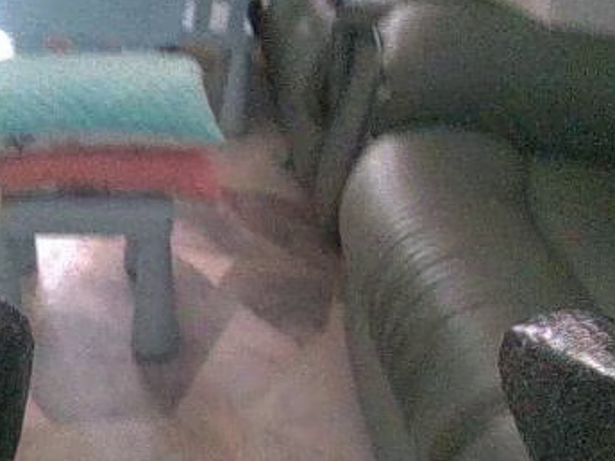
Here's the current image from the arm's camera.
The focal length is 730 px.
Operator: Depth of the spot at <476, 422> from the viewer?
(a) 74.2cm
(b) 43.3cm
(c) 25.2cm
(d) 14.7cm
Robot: a
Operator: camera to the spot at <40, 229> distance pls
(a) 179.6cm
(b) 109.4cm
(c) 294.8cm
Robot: b
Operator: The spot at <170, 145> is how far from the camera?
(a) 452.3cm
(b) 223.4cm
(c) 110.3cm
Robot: c
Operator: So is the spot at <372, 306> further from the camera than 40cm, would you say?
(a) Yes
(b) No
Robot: a
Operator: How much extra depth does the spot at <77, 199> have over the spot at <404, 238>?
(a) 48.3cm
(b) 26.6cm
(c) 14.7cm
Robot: c
